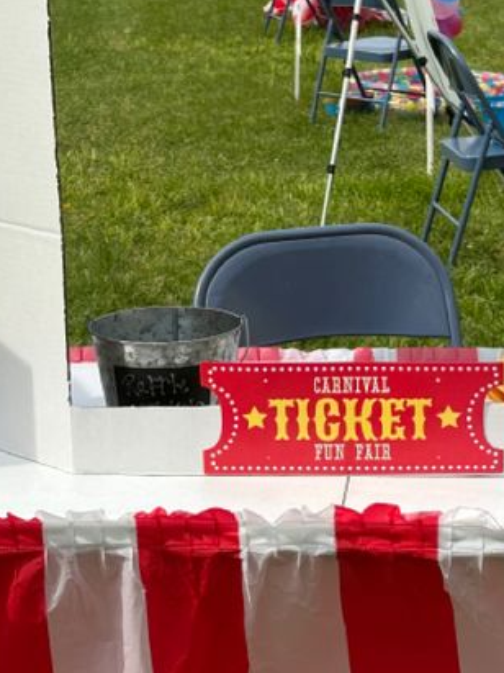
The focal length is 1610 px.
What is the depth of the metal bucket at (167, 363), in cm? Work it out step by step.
Opposite edges: (90, 337), (245, 337)
Real size ≈ 20.4 cm
Size in pixels = 245 − 90 = 155 px
Depth = focal length × real size / size in pixels = 1610 × 20.4 / 155 = 211.9 cm
